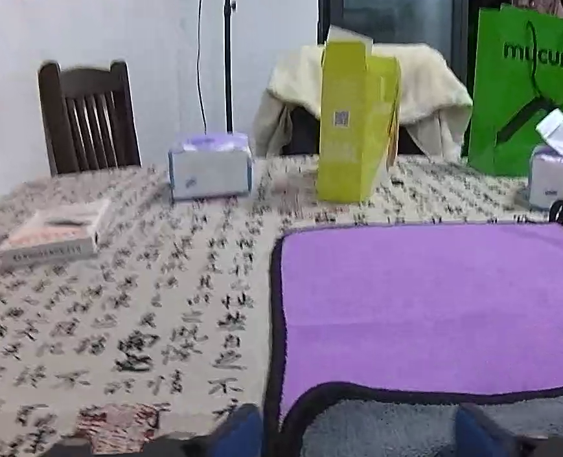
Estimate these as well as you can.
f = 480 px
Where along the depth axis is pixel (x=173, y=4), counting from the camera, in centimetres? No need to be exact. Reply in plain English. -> About 176 cm from the camera.
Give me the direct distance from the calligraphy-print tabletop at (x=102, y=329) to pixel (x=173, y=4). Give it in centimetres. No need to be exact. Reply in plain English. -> Estimated: 179 cm.
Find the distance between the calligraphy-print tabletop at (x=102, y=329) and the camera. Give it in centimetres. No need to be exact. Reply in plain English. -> 29 cm from the camera.
